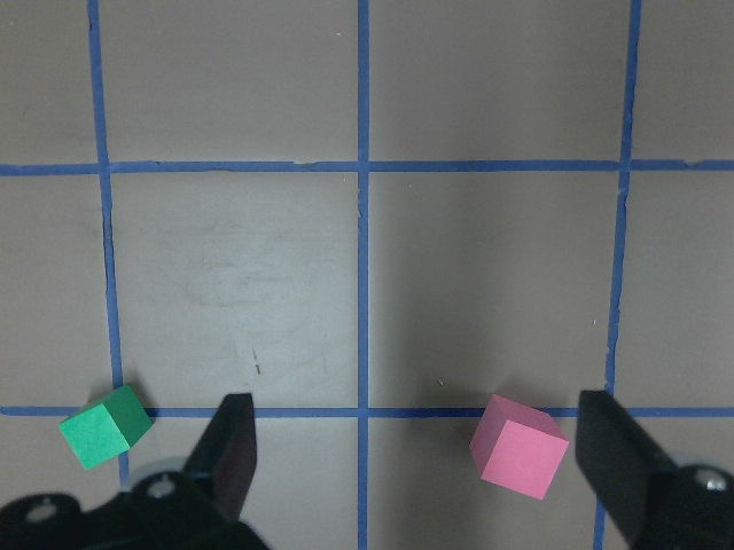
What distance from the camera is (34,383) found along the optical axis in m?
0.517

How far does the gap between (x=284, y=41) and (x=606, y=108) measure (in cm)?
29.1

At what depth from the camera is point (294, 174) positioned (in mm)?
487

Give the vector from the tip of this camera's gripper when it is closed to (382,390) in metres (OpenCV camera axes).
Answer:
(-0.006, 0.074, 0.358)

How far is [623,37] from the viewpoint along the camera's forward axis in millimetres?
470

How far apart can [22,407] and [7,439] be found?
3.8 centimetres

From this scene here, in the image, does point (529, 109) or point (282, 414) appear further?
point (282, 414)

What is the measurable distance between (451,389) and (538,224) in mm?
176

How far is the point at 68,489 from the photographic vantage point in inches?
20.98

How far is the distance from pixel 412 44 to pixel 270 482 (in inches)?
17.17

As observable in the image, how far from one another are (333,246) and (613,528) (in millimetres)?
398

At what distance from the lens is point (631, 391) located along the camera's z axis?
51.7 cm

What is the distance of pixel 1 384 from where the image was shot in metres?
0.517

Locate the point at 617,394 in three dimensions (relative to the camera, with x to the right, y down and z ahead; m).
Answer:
(0.233, 0.118, 0.518)

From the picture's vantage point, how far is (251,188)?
489mm

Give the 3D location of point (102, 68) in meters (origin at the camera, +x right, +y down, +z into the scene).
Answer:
(-0.243, -0.182, 0.474)

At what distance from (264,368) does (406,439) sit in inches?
6.09

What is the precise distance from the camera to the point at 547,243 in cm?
49.6

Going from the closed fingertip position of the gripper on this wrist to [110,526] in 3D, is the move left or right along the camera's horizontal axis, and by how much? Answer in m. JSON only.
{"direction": "left", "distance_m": 0.059}

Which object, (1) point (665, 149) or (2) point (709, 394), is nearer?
(1) point (665, 149)

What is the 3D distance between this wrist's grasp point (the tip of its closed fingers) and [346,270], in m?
0.346

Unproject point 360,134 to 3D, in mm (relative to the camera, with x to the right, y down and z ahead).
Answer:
(-14, -125, 482)

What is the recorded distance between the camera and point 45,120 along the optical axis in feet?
1.576

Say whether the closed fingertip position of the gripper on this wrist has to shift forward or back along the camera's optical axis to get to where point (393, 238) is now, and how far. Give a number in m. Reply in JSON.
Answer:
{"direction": "forward", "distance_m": 0.336}
